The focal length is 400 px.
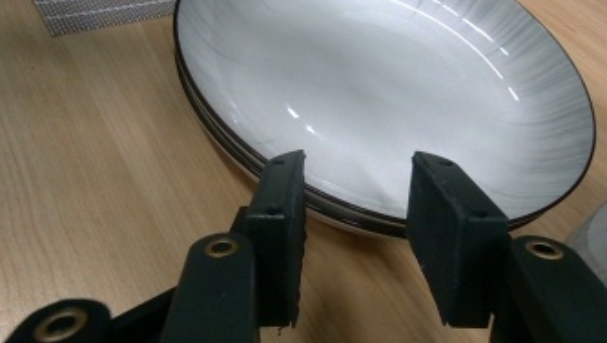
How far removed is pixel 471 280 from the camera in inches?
2.95

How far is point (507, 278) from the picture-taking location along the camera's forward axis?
6.8 cm

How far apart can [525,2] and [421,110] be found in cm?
19.9

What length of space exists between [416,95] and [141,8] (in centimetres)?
14.9

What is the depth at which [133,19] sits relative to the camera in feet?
0.66

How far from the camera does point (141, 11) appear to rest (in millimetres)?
206

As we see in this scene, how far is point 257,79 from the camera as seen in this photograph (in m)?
0.17

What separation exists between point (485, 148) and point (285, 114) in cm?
9.3

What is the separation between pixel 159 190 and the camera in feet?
0.49

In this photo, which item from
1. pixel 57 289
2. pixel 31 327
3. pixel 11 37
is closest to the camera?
pixel 31 327

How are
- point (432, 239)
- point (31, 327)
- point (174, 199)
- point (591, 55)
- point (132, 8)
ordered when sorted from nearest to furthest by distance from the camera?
point (31, 327) < point (432, 239) < point (174, 199) < point (132, 8) < point (591, 55)

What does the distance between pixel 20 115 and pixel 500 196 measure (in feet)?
0.62

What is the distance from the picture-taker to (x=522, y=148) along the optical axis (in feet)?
0.57

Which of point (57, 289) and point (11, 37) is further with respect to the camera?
point (11, 37)

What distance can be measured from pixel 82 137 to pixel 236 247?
11.6 centimetres

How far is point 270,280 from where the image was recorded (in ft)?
0.25

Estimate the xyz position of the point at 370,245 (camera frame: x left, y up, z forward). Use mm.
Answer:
(-26, -28, 152)

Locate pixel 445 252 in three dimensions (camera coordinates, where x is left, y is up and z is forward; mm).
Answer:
(-29, -16, 79)

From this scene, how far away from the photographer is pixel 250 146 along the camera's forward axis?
10.4 cm

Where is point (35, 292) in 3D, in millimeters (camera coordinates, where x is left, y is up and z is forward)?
(80, -36, 121)

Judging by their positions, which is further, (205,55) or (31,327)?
(205,55)
